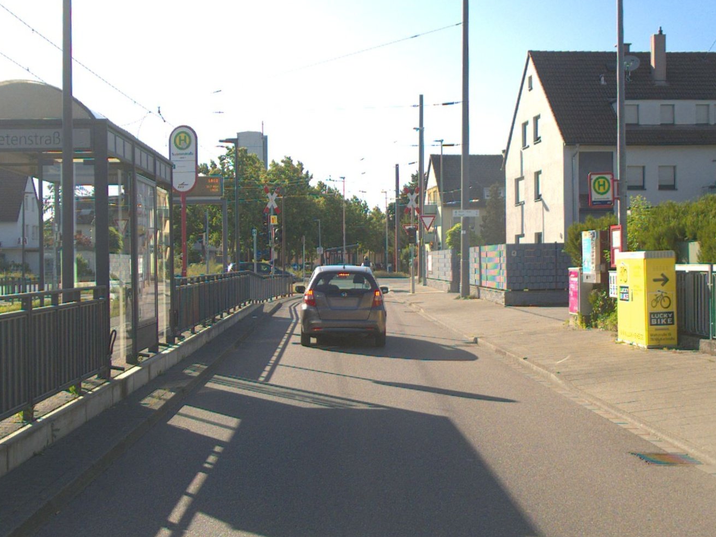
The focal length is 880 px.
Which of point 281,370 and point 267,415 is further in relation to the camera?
point 281,370

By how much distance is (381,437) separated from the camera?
810 centimetres

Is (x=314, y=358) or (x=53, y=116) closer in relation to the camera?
(x=53, y=116)

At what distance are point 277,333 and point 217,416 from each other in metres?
11.0

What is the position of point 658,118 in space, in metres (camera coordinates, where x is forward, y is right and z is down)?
(41.92, 14.17, -6.74)

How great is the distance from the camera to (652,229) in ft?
54.5

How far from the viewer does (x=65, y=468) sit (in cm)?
611

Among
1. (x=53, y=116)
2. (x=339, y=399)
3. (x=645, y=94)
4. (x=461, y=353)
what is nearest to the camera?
(x=53, y=116)

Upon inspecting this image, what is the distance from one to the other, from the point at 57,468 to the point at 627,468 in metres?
4.25

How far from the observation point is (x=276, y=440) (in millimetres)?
7838

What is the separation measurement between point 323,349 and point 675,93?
3359 cm

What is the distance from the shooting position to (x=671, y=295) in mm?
14344

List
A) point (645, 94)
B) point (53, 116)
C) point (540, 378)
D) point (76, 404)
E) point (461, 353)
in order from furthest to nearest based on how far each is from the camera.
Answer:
point (645, 94)
point (461, 353)
point (540, 378)
point (53, 116)
point (76, 404)

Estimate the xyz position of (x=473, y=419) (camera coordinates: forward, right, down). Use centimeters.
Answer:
(906, 118, 147)

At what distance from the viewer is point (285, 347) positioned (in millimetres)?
16638

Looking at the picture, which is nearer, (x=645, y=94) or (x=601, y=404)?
(x=601, y=404)

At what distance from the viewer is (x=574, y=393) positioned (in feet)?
36.7

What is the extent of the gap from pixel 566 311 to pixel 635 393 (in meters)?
13.7

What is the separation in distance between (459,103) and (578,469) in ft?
91.3

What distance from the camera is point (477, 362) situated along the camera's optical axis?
14.6 m

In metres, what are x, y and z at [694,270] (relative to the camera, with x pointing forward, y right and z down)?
(14.92, 5.65, 0.03)

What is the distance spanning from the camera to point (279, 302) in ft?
106

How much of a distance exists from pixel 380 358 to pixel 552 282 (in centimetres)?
1496
